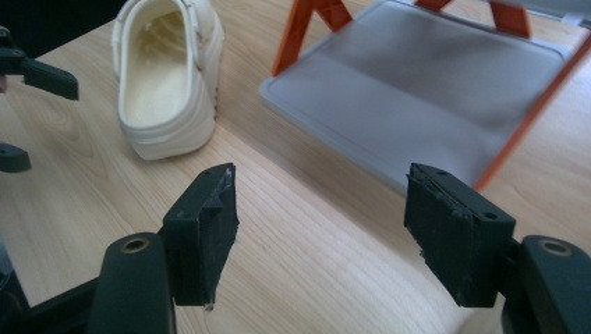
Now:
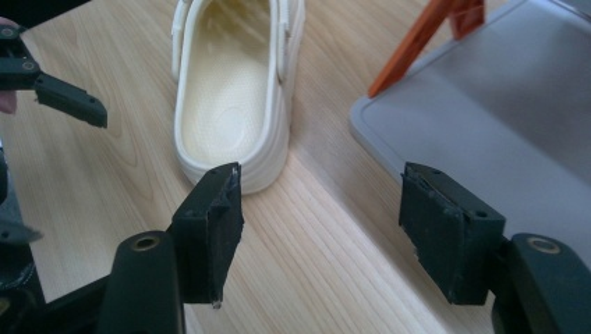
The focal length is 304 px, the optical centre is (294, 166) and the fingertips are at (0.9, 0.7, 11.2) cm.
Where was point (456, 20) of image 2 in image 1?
[324, 15]
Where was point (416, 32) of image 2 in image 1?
[291, 23]
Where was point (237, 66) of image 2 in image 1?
[169, 70]
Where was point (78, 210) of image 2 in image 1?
[42, 196]
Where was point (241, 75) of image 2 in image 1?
[173, 75]
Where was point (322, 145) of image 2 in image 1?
[243, 116]
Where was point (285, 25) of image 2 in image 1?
[195, 27]
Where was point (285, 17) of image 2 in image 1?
[194, 21]
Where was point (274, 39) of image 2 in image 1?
[188, 38]
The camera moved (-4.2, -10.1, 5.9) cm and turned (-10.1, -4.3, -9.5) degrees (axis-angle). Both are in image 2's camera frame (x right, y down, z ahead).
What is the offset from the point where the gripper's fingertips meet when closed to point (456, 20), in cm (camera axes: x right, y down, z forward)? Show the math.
Match in image 1: (324, 15)
Lens distortion: small
Without the rotation = (324, 15) rotated by (10.1, 4.3, 9.5) degrees = (385, -51)
Shift in x = 385 − 456 = -71 px
Pixels from centre = 385 − 294 = 91 px
Depth = (focal length × move right − pixels from centre × move ahead) / shift = (304 × (-4.2) − 91 × 5.9) / (-71) = (-1276.8 − 536.9) / (-71) = -1813.7 / (-71) = 25.5 cm
Right of the camera ≈ 13.6 cm
Down from the camera ≈ -12.5 cm
Offset = (right, down, depth) − fingertips = (13.6, -12.5, 25.5) − (0.9, 0.7, 11.2) = (12.7, -13.2, 14.3) cm
Between the fingers? no
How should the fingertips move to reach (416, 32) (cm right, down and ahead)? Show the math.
Match in image 1: (291, 23)
Lens distortion: small
Without the rotation = (291, 23) rotated by (10.1, 4.3, 9.5) degrees = (346, -46)
Shift in y = -46 − 32 = -78 px
Pixels from centre = -46 − 166 = -212 px
Depth = (focal length × move down − pixels from centre × move ahead) / shift = (304 × (-10.1) − (-212) × 5.9) / (-78) = (-3070.4 − (-1250.8)) / (-78) = -1819.6 / (-78) = 23.3 cm
Right of the camera = (x − centre x) × depth / focal length = (416 − 294) × 23.3 / 304 = 9.4 cm
Down from the camera = (y − centre y) × depth / focal length = (32 − 166) × 23.3 / 304 = -10.3 cm
Offset = (right, down, depth) − fingertips = (9.4, -10.3, 23.3) − (0.9, 0.7, 11.2) = (8.5, -11.0, 12.1) cm
Between the fingers? no
